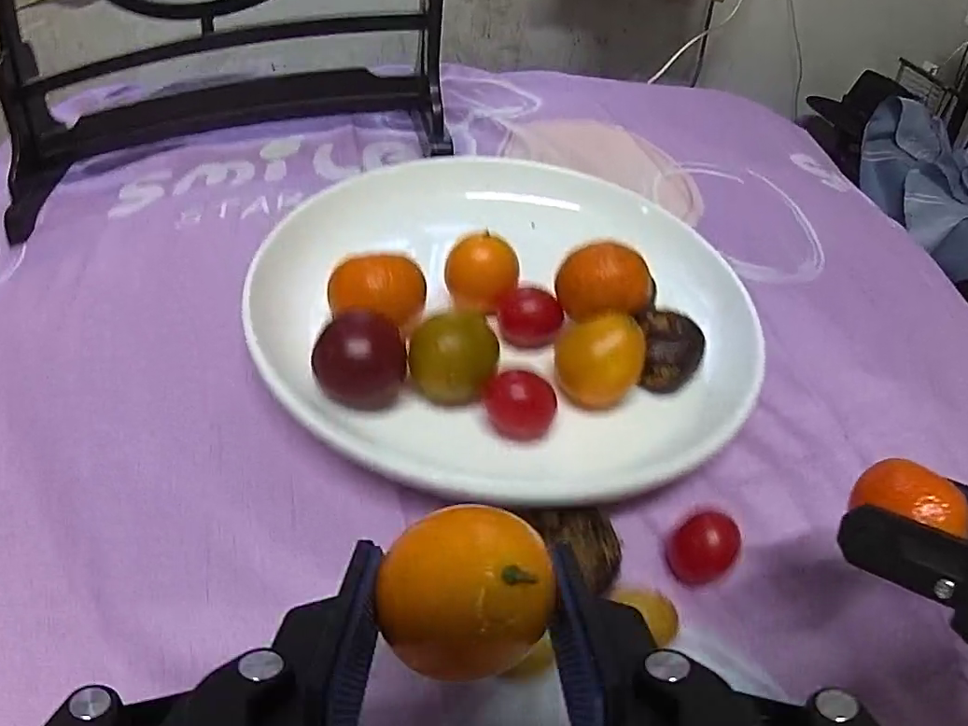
Does the red cherry tomato at 703,543 fail to be nearer the camera than the smooth orange kumquat at 464,593?
yes
Which half of the photo could be discarded by mistake without losing the part of the white plate at 736,354, right or left?
left
If a sonar at the camera pinged, whose echo would come back last, the smooth orange kumquat at 464,593 or the red cherry tomato at 703,543?
the red cherry tomato
Suppose I rotate this shot 90° counterclockwise to make it portrait. Will the smooth orange kumquat at 464,593 sit higher or lower in the frame than the red cherry tomato at 703,543?
lower
If you swept your gaze across the photo from one side edge to the other, which edge, right or left, should you start from to reach the red cherry tomato at 703,543 as late as possible?
left
